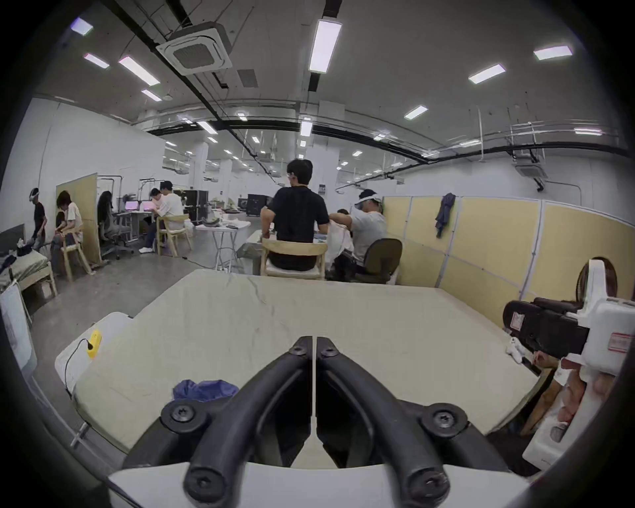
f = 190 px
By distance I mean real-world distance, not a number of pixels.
[request] Compute the norm of the vector from the point at [452, 150] to the point at [417, 148].
[reply] About 1.51m.
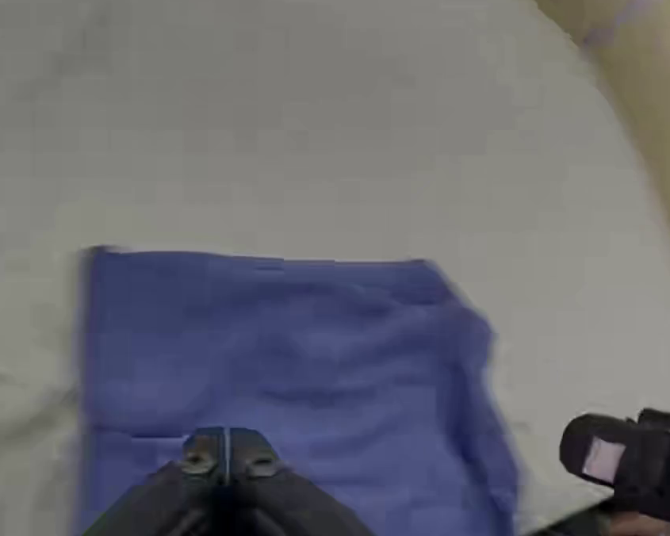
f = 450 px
[request] Compute the norm of the vector from the point at [40, 3] to the point at [36, 34].
[reply] About 0.03m.
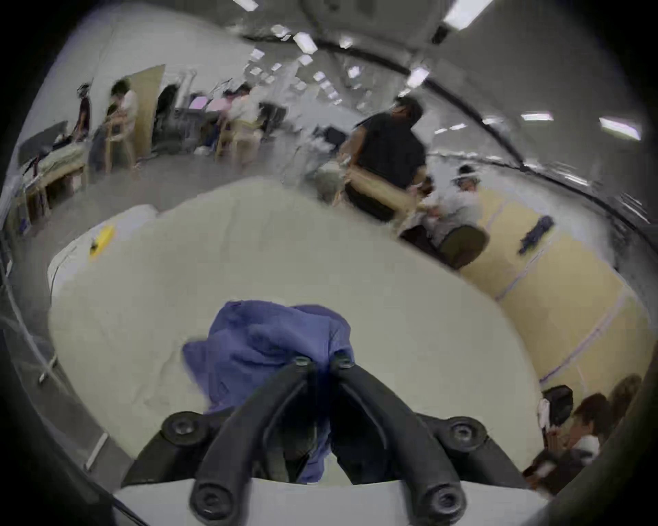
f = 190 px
[request] Compute the norm of the vector from the point at [464, 142] to the point at [333, 98].
[reply] About 5.00m.
